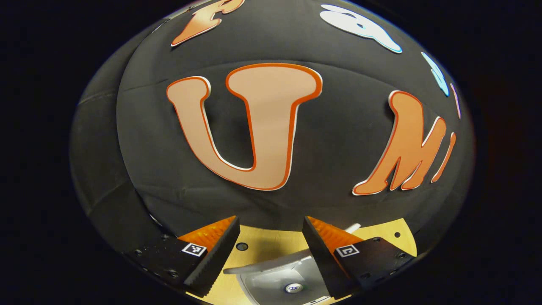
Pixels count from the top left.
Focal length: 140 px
range to pixel 331,175: 28 cm.
depth to pixel 257,112: 22 cm.
est. distance pixel 331,175 to pixel 319,65: 26 cm.
camera range to pixel 243,54: 19 cm.
distant one of pixel 257,247, pixel 319,65: Pixel 257,247.
